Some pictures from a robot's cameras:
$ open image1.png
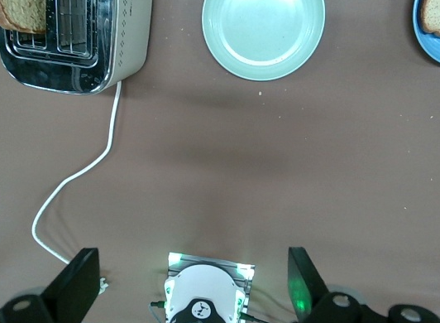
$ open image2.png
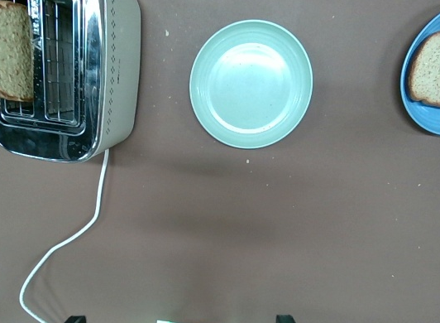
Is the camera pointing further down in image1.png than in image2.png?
yes

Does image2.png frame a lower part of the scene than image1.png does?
no

